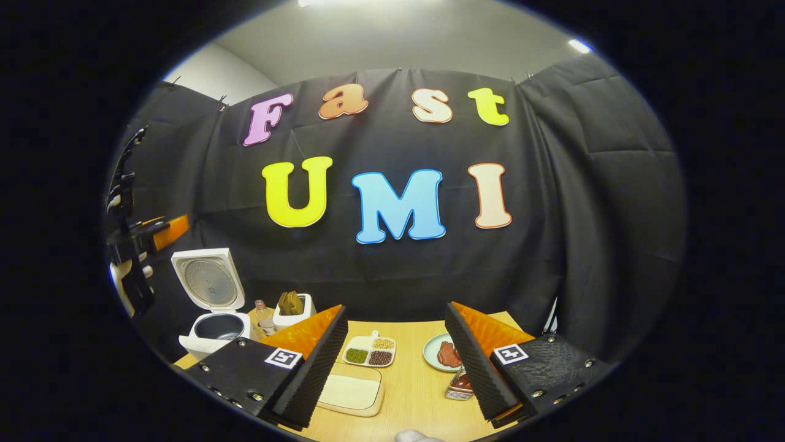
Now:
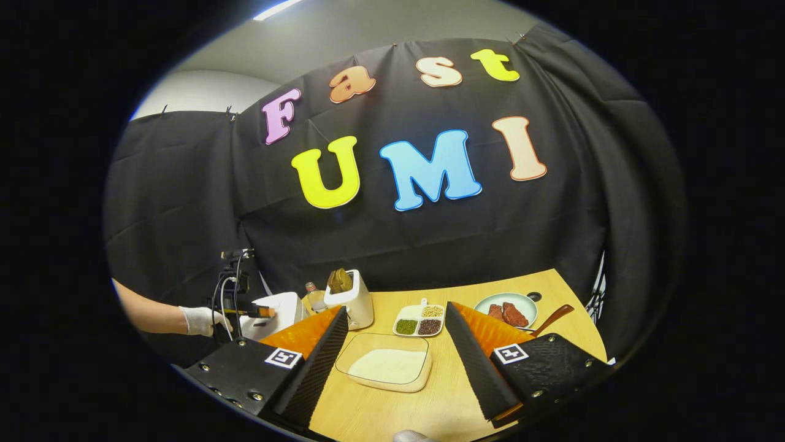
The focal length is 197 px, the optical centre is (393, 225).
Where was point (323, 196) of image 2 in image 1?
[286, 214]
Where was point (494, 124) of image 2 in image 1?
[470, 169]
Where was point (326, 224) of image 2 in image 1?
[284, 242]
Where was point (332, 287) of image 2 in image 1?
[282, 308]
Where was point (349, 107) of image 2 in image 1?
[334, 126]
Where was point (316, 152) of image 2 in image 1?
[289, 166]
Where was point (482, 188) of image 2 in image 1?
[446, 232]
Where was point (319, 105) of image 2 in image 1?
[306, 117]
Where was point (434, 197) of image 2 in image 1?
[397, 235]
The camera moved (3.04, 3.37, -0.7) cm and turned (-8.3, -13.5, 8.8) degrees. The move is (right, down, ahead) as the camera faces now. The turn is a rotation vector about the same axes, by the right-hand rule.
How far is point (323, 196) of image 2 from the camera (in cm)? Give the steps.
Match in image 1: (286, 214)
Lens distortion: too large to triangulate
Depth by eye ≈ 82.8 cm
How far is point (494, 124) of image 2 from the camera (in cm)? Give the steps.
Match in image 1: (470, 169)
Lens distortion: too large to triangulate
Depth by eye ≈ 62.7 cm
